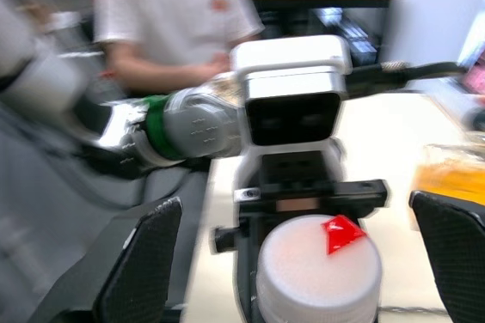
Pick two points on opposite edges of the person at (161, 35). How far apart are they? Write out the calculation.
True size ≈ 45.4 cm
Edge pixels: (95, 35), (256, 35)
Apparent size = 256 − 95 = 161 px
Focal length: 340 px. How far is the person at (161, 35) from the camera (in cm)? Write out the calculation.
Distance = focal length × true size / apparent size = 340 × 45.4 / 161 = 95.9 cm
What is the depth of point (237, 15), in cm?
98.9
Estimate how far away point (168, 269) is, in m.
0.09
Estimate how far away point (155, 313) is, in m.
0.08
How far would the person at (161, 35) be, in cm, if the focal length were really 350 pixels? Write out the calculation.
Distance = focal length × true size / apparent size = 350 × 45.4 / 161 = 98.7 cm
